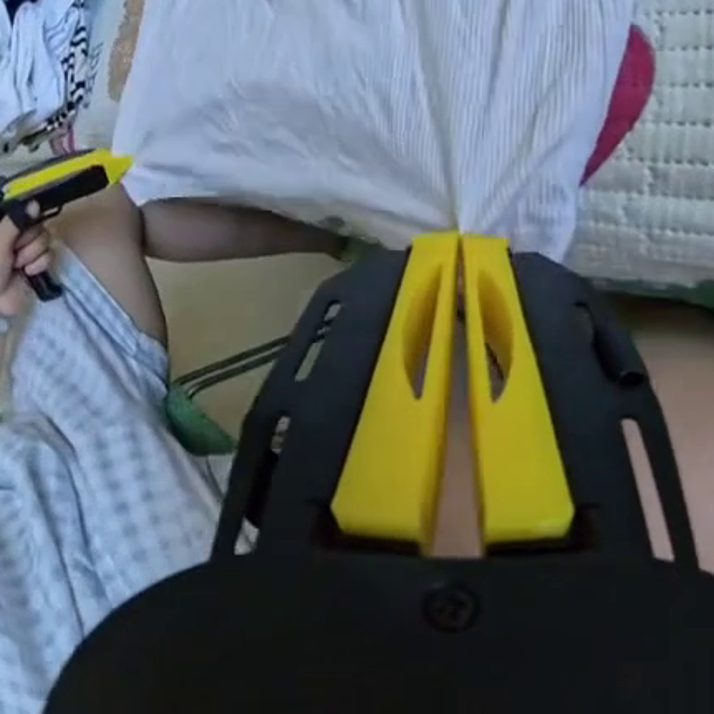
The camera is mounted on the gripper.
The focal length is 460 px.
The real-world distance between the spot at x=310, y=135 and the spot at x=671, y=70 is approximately 168 mm.
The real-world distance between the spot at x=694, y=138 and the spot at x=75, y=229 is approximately 569 mm.
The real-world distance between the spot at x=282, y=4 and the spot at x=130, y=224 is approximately 398 mm.
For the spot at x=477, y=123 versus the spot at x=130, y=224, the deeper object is the spot at x=130, y=224.
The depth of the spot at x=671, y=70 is 101 mm.
